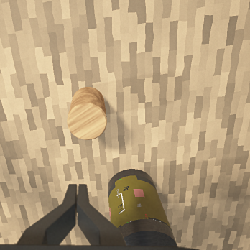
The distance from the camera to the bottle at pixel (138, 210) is 249 mm.
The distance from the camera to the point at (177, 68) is 270 mm.
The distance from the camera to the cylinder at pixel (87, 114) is 213 mm.
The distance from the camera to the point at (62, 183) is 314 mm.
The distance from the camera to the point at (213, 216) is 370 mm.
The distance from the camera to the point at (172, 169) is 326 mm.
